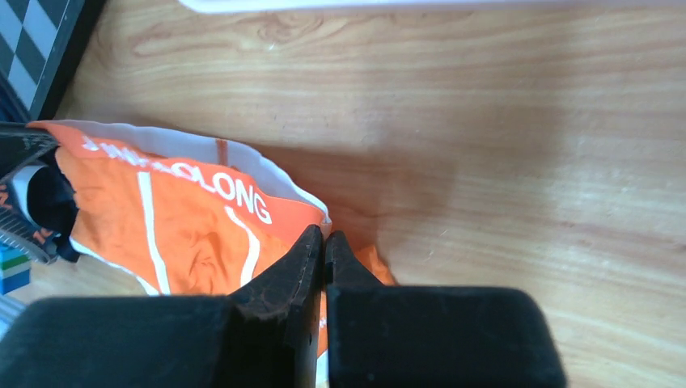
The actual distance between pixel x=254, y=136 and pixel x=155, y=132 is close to 0.093 meters.
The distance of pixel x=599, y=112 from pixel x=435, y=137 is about 0.071 meters.
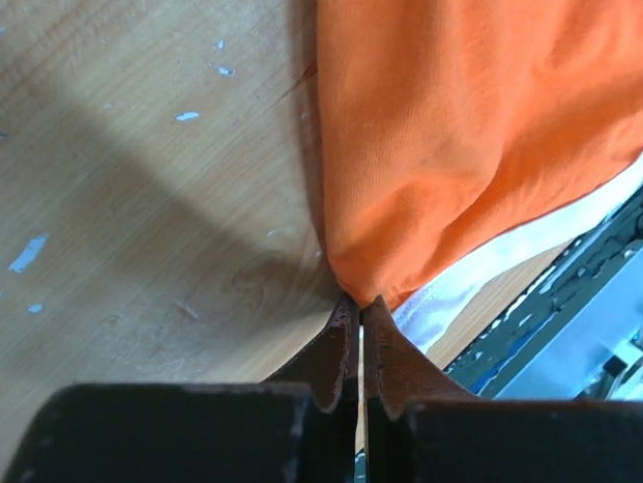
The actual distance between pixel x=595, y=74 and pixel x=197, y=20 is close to 0.114 meters.
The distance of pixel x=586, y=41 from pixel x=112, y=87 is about 0.119 meters.
